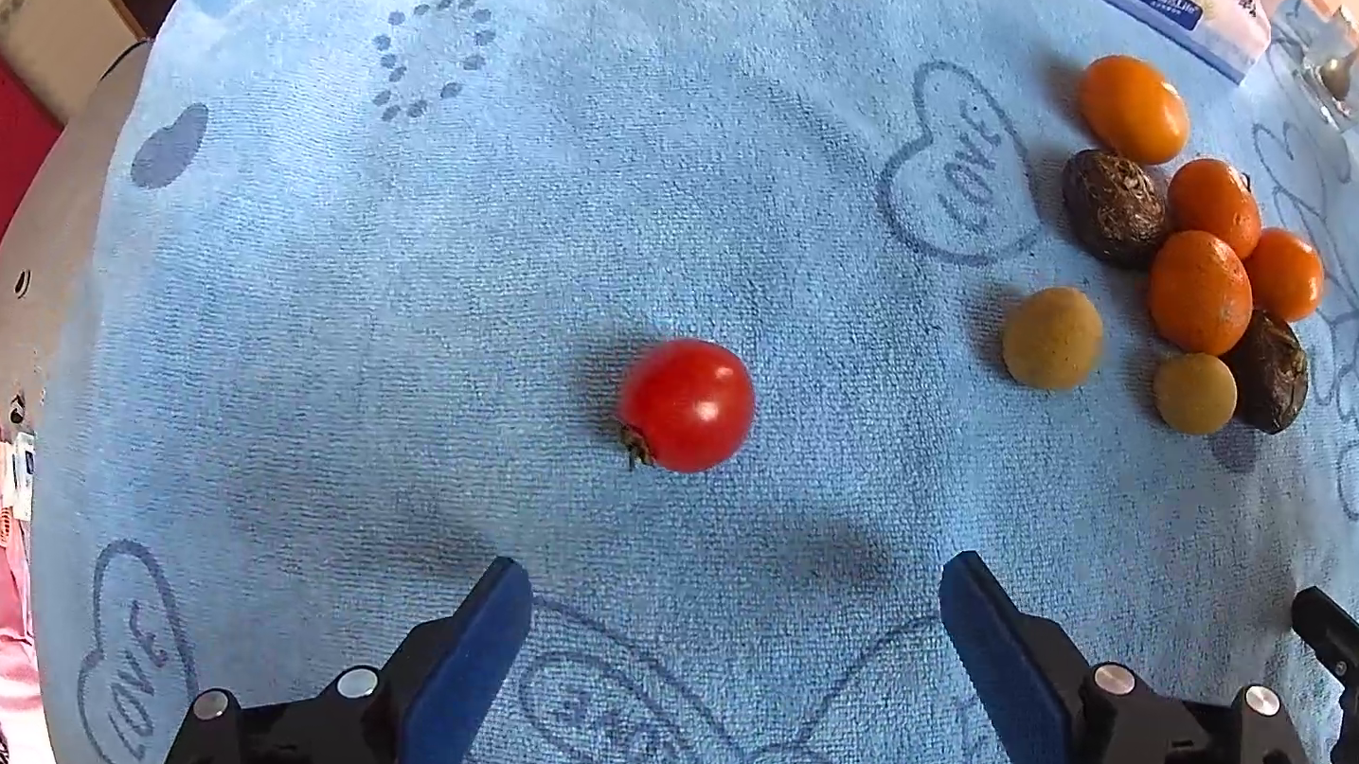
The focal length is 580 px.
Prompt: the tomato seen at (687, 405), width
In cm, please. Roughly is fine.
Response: 3

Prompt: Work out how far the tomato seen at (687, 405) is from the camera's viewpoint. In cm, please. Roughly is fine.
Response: 12

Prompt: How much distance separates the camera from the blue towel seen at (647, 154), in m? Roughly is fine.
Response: 0.16

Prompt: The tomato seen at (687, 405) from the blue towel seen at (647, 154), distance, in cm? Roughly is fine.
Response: 9

